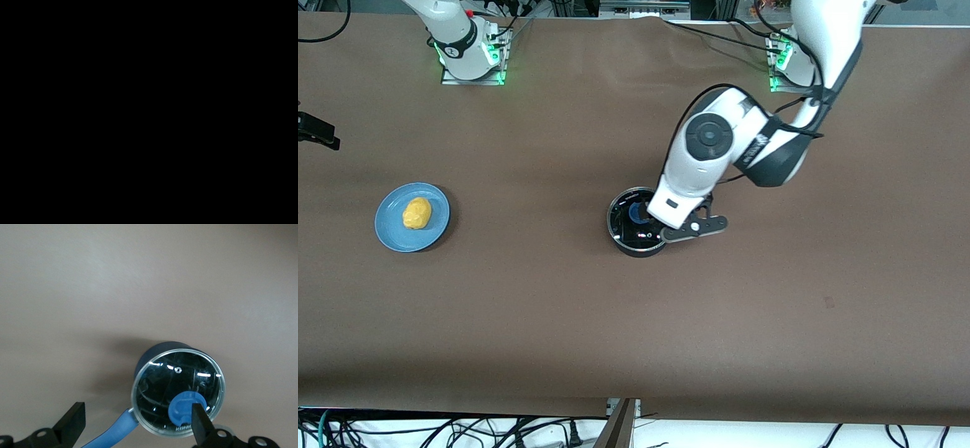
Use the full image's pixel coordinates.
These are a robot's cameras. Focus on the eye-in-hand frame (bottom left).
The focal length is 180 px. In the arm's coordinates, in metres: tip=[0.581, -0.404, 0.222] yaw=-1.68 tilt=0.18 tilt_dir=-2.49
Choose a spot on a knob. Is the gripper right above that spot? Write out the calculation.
Knob: pixel (183, 406)
Spot straight below the gripper: (131, 344)
Gap right in the picture ≈ 0.072 m
Gap up in the picture ≈ -0.066 m
Picture right, in the arm's axes = (cos(yaw), sin(yaw)) = (cos(-1.68), sin(-1.68)) = (-0.109, -0.994)
Picture up, in the arm's axes = (-sin(yaw), cos(yaw)) = (0.994, -0.109)
Move = gap right × picture right + gap up × picture up = 0.072 × (-0.109, -0.994) + (-0.066) × (0.994, -0.109) = (-0.073, -0.064) m
Goal = tip + move = (0.581, -0.404) + (-0.073, -0.064) = (0.508, -0.468) m
Length of the move = √((-0.073)² + (-0.064)²) = 0.097 m
Lined up (within 0.02 m)? 0.097 ≥ 0.02, so no
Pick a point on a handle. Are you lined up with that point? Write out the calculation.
Handle: pixel (114, 434)
Spot straight below the gripper: (131, 344)
Gap right in the picture ≈ -0.040 m
Gap up in the picture ≈ -0.140 m
Picture right, in the arm's axes = (cos(yaw), sin(yaw)) = (cos(-1.68), sin(-1.68)) = (-0.109, -0.994)
Picture up, in the arm's axes = (-sin(yaw), cos(yaw)) = (0.994, -0.109)
Move = gap right × picture right + gap up × picture up = -0.040 × (-0.109, -0.994) + (-0.140) × (0.994, -0.109) = (-0.135, 0.055) m
Goal = tip + move = (0.581, -0.404) + (-0.135, 0.055) = (0.446, -0.349) m
Length of the move = √((-0.135)² + 0.055²) = 0.146 m
Lined up (within 0.02 m)? 0.146 ≥ 0.02, so no
